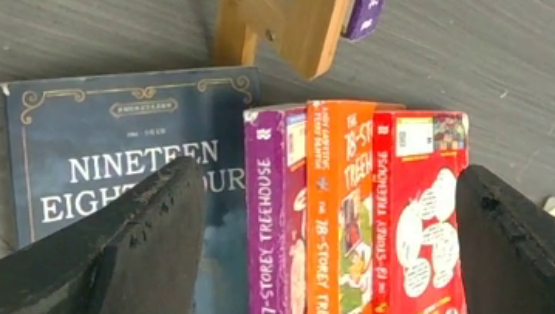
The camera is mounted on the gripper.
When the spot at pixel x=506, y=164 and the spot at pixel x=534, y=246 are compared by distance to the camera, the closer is the spot at pixel x=534, y=246.
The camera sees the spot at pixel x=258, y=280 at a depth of 39 centimetres.
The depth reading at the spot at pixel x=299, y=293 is 42 centimetres.
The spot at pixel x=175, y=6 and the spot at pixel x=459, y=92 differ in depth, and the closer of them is the spot at pixel x=175, y=6.
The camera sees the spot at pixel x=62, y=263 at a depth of 9 centimetres.
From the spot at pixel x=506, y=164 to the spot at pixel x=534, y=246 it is 60 centimetres.
